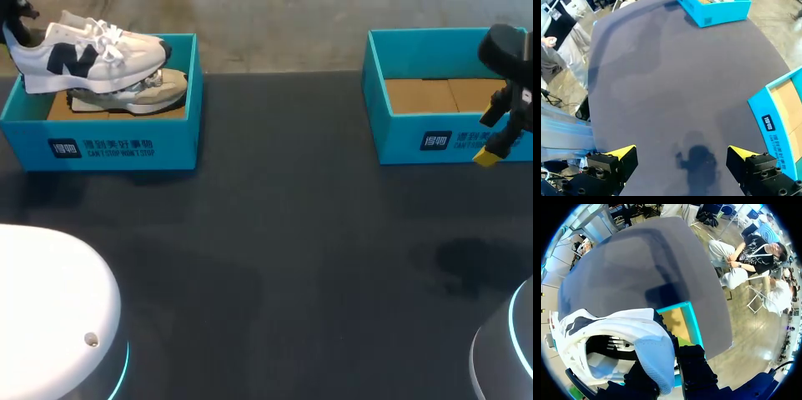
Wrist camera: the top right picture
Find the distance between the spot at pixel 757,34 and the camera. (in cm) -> 48.8 centimetres
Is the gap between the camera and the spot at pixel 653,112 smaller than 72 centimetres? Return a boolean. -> True
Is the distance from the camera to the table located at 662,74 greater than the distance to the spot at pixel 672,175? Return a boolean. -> True
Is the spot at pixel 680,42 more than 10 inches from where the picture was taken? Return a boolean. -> True
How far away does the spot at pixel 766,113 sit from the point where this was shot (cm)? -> 30.4 centimetres
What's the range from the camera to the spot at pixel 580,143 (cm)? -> 66.0 centimetres
